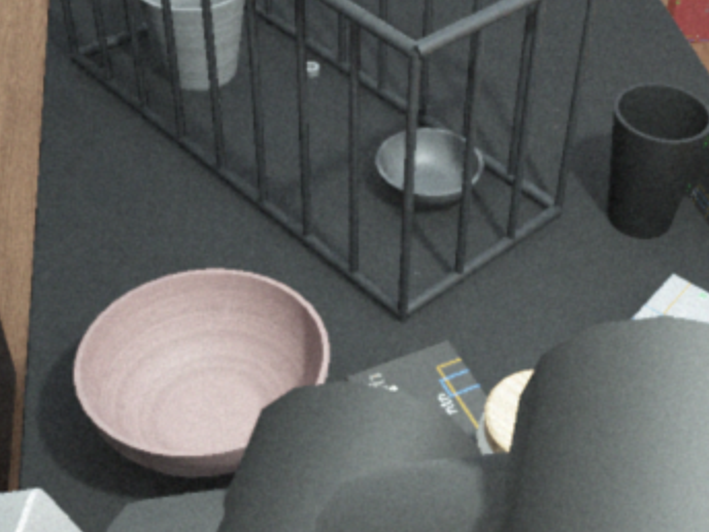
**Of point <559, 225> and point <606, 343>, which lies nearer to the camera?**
point <606, 343>

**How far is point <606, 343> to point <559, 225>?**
54.4 cm

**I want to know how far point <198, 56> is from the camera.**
91.6 cm

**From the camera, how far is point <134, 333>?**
70.8 cm

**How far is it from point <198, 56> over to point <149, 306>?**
28.1 cm

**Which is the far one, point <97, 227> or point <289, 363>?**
point <97, 227>

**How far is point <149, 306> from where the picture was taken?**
71.0 cm

